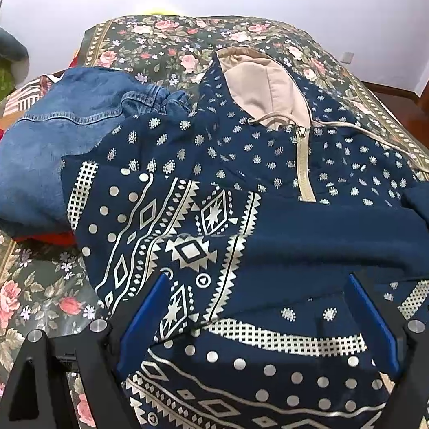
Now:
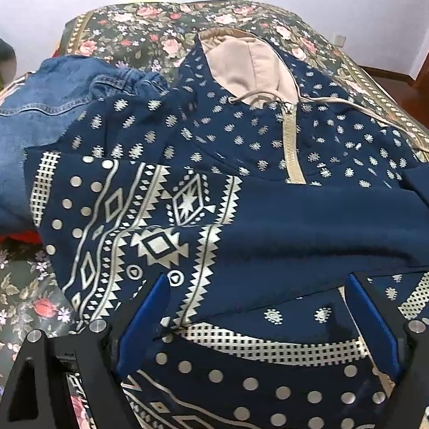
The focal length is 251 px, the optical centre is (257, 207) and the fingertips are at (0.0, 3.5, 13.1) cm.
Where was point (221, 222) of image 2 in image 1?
[243, 233]
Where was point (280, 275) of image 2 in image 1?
[294, 280]
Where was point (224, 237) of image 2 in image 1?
[248, 246]
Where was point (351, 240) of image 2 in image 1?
[356, 251]
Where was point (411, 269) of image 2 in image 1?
[406, 277]
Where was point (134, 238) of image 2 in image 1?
[168, 244]
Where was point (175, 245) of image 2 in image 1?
[205, 251]
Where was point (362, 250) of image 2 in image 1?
[365, 261]
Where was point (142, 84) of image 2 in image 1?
[170, 103]
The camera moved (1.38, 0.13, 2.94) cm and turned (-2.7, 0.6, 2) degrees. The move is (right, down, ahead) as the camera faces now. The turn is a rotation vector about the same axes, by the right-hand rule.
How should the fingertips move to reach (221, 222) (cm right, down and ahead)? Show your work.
In image 1: (243, 233)
Lens distortion: small
With the camera's turn undone = (243, 233) rotated by (2.7, -0.6, -2) degrees = (241, 222)
Disparity in x = 241 - 221 = 20 px
Pixels from centre = 241 - 257 = -16 px
Depth = (focal length × move right - pixels from centre × move ahead) / disparity = (251 × 1.38 - (-16) × 2.94) / 20 = (346.38 - (-47.04)) / 20 = 393.42 / 20 = 19.7 cm
Right of the camera = (x - centre x) × depth / focal length = (221 - 257) × 19.7 / 251 = -2.8 cm
Down from the camera = (y - centre y) × depth / focal length = (222 - 207) × 19.7 / 251 = 1.2 cm
From the fingertips = (right, down, depth) - fingertips = (-2.8, 1.2, 19.7) - (0.0, 3.5, 13.1) = (-2.8, -2.3, 6.6) cm
Would the fingertips close on that exact spot? no
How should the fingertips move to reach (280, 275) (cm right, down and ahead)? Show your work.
In image 1: (294, 280)
Lens distortion: too large to triangulate
Depth by eye ≈ 16.5 cm
Right of the camera ≈ 1.6 cm
Down from the camera ≈ 4.6 cm
From the fingertips = (right, down, depth) - fingertips = (1.6, 4.6, 16.5) - (0.0, 3.5, 13.1) = (1.6, 1.1, 3.4) cm
Would the fingertips close on that exact spot? no
